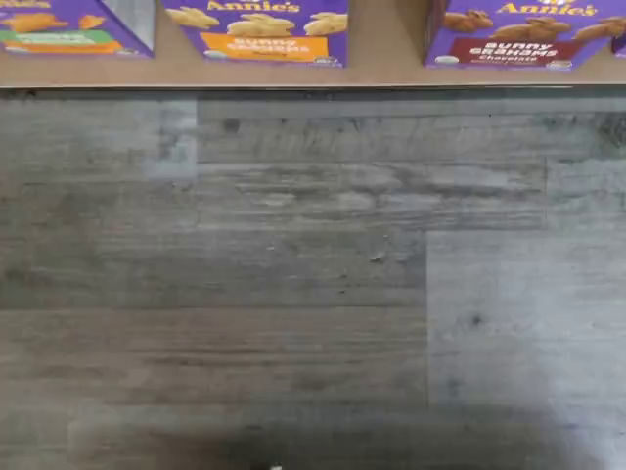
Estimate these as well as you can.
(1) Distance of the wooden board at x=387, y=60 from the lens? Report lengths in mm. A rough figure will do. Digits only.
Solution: 564
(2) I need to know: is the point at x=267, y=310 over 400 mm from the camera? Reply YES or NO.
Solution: YES.
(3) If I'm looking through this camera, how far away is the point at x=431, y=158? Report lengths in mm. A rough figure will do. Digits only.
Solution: 631
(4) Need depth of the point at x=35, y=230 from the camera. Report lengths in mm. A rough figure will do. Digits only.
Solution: 644
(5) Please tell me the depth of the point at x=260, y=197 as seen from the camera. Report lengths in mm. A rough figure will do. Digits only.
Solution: 635
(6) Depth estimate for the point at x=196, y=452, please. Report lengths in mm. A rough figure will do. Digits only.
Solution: 635
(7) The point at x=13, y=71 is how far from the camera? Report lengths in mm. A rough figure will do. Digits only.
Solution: 575
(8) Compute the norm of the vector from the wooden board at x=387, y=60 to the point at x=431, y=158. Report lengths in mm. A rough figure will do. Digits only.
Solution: 120
